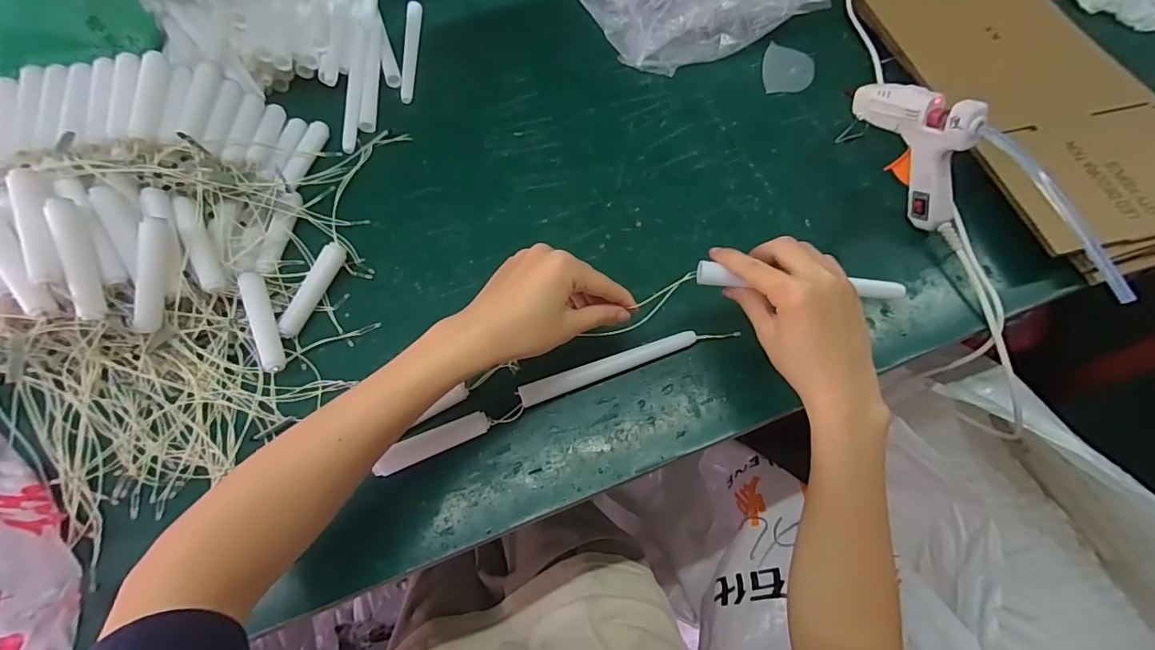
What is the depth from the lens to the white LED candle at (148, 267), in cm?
38.7
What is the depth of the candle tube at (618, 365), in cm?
40.7
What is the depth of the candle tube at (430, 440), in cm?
38.4
